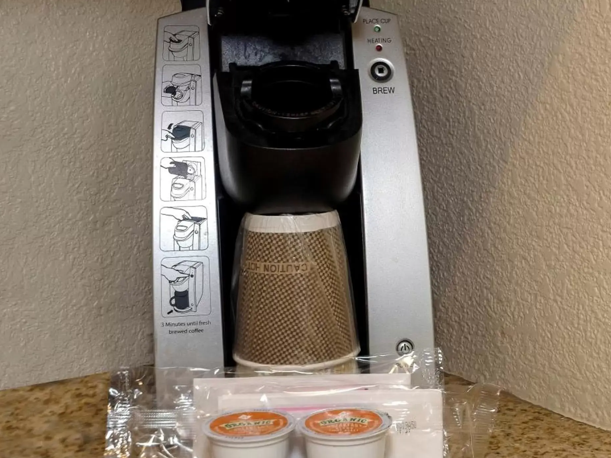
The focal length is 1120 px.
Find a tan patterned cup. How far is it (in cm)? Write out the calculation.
Position in the image: (294, 294)
Edges: (290, 216), (298, 367)
Size in the image = √((298 − 290)² + (367 − 216)²) = 151 px
Real size ≈ 8.4 cm
Depth = focal length × real size ÷ size in the image = 1120 × 8.4 ÷ 151 = 62.3 cm
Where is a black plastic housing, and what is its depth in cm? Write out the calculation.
Position in the image: (289, 137)
Edges: (285, 212), (293, 64)
Size in the image = √((293 − 285)² + (212 − 64)²) = 148 px
Real size ≈ 8.2 cm
Depth = focal length × real size ÷ size in the image = 1120 × 8.2 ÷ 148 = 62.1 cm
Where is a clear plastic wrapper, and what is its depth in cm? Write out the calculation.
Position in the image: (365, 382)
Edges: (109, 421), (496, 409)
Size in the image = √((496 − 109)² + (421 − 409)²) = 387 px
Real size ≈ 20.9 cm
Depth = focal length × real size ÷ size in the image = 1120 × 20.9 ÷ 387 = 60.5 cm
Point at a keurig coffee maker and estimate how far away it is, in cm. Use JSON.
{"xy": [284, 160], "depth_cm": 59.8}
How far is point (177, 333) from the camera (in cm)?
63.2
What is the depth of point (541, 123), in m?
0.667
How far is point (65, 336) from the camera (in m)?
0.776
